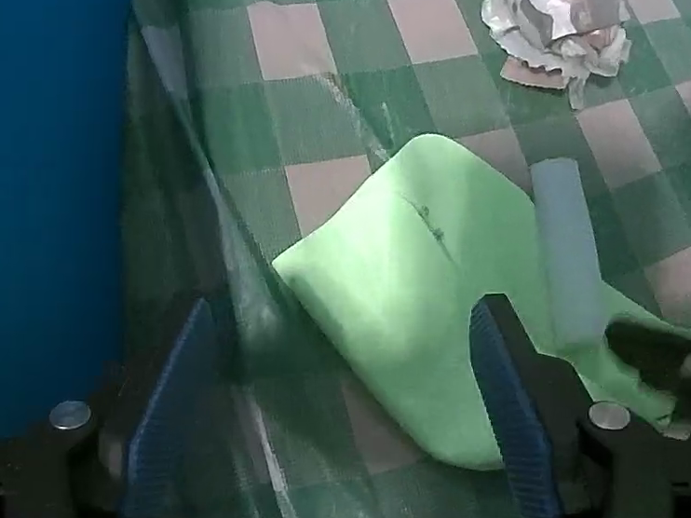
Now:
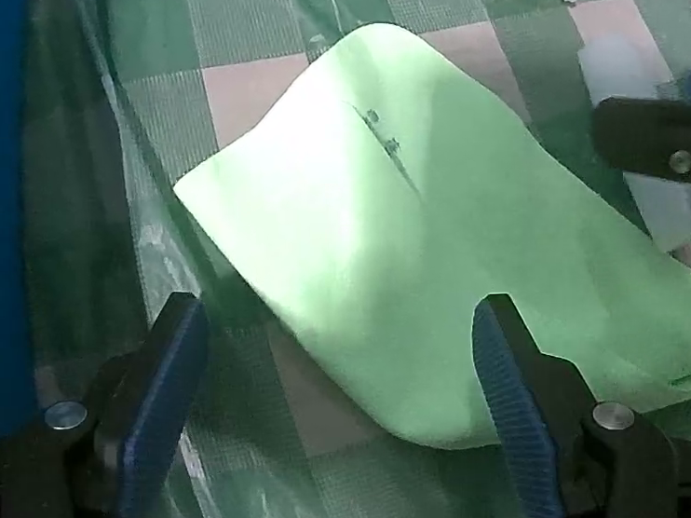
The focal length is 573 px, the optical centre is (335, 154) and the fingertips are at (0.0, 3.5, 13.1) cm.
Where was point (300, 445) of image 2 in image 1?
[363, 466]
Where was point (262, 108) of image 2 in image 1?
[337, 202]
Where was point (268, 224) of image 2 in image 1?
[343, 291]
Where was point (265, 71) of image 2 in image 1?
[335, 170]
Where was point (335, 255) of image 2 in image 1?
[392, 316]
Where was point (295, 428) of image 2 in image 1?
[359, 452]
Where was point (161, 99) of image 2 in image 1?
[253, 190]
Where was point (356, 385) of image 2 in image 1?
[407, 418]
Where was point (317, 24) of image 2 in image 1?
[373, 130]
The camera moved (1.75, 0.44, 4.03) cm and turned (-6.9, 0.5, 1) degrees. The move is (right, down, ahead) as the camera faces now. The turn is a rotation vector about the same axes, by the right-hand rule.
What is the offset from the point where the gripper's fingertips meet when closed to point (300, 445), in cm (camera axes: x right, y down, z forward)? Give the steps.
Match in image 1: (363, 466)
Lens distortion: too large to triangulate
Depth ≈ 12.8 cm
Right of the camera ≈ -0.9 cm
Down from the camera ≈ 7.2 cm
From the fingertips = (right, down, depth) - fingertips = (-0.9, 7.2, 12.8) - (0.0, 3.5, 13.1) = (-0.9, 3.7, -0.3) cm
Would the fingertips close on that exact spot? no
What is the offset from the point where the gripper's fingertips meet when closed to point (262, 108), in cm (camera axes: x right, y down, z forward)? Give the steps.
Match in image 1: (337, 202)
Lens distortion: small
With the camera's turn undone = (337, 202) rotated by (6.9, -0.5, -1) degrees = (332, 133)
Shift in x = 332 - 262 = 70 px
Pixels from centre = 332 - 335 = -3 px
Depth = (focal length * move right - pixels from centre * move ahead) / shift = (573 * 1.75 - (-3) * 4.03) / 70 = (1002.75 - (-12.09)) / 70 = 1014.84 / 70 = 14.5 cm
Right of the camera = (x - centre x) * depth / focal length = (262 - 335) * 14.5 / 573 = -1.8 cm
Down from the camera = (y - centre y) * depth / focal length = (108 - 154) * 14.5 / 573 = -1.2 cm
From the fingertips = (right, down, depth) - fingertips = (-1.8, -1.2, 14.5) - (0.0, 3.5, 13.1) = (-1.8, -4.7, 1.4) cm
Would the fingertips close on that exact spot? no
